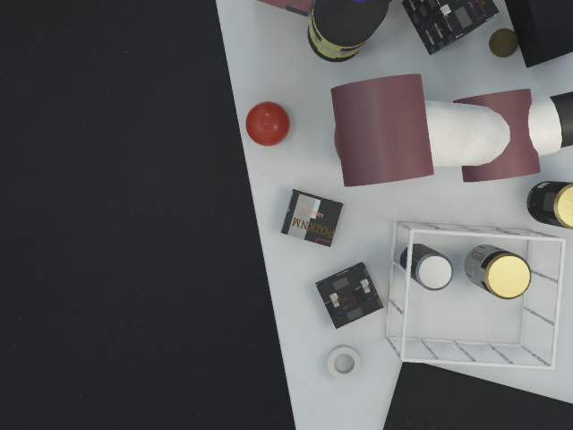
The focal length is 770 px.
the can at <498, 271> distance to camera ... 106.9 cm
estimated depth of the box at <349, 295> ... 116.2 cm
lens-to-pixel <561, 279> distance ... 105.4 cm
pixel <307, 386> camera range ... 119.8 cm
